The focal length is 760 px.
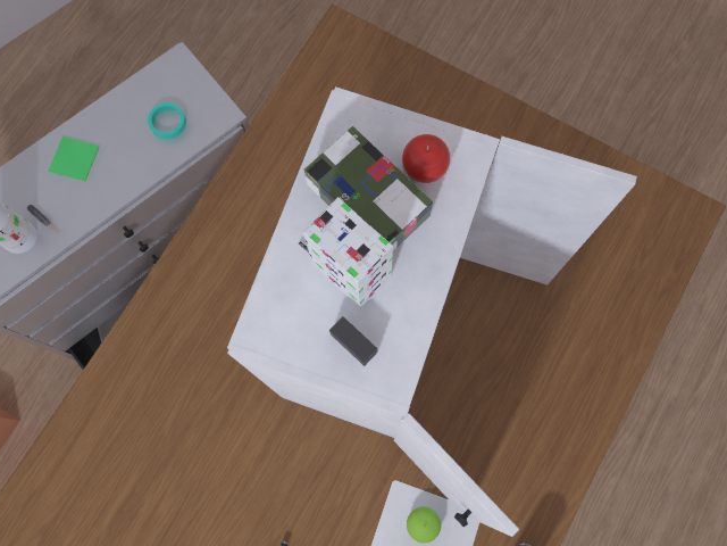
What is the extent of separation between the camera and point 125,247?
2.16m

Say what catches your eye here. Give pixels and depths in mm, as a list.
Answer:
- box (369,187): 1087 mm

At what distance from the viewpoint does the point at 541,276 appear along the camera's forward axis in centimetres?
171.2

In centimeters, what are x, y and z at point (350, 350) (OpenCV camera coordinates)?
(-1.8, 10.8, 106.0)

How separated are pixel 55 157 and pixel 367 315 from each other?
1293mm

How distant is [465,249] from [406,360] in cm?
66.7

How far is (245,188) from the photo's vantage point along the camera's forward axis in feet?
6.01

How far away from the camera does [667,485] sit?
245.4 cm

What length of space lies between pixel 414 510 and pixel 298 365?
657 millimetres

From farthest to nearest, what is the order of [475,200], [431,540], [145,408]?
[145,408] → [431,540] → [475,200]

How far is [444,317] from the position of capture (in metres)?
1.74

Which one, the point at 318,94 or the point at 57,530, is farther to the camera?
the point at 318,94

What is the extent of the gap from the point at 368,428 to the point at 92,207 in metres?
0.94

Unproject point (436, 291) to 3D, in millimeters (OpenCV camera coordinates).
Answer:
(107, 27, 1110)

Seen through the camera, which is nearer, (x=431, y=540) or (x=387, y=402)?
(x=387, y=402)

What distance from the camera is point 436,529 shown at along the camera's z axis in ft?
5.14

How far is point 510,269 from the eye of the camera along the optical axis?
1730mm

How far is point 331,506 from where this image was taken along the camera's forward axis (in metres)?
1.64
